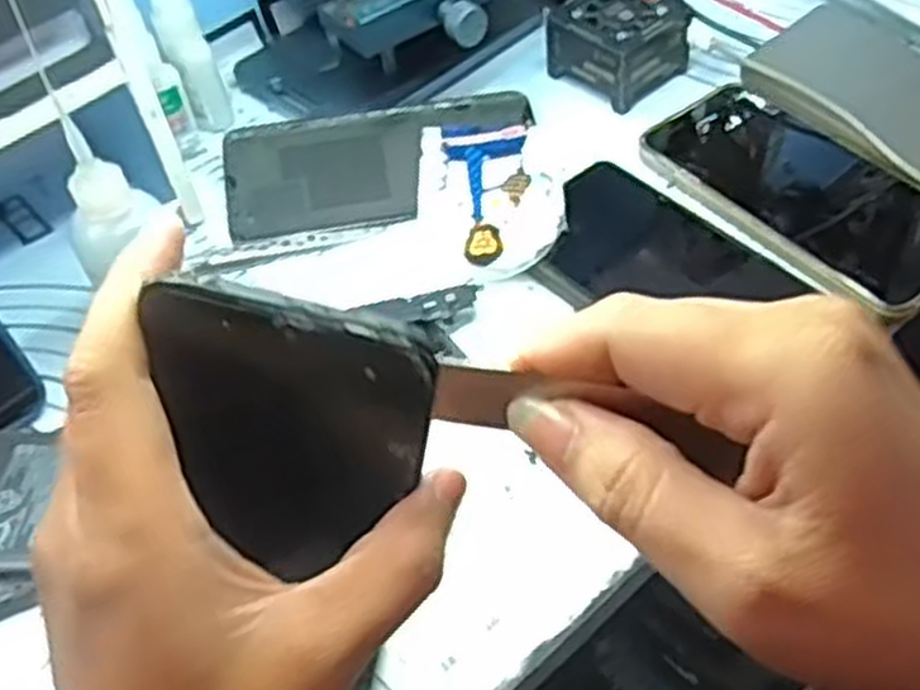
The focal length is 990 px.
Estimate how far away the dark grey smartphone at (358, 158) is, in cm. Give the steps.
Edges: (223, 164), (532, 123)
Physical span across the view: about 15.6 cm
Span in pixels = sqrt((532 - 223)^2 + (164 - 123)^2) = 312 px
Distance = focal length * physical span / span in pixels = 990 * 15.6 / 312 = 49.5 cm
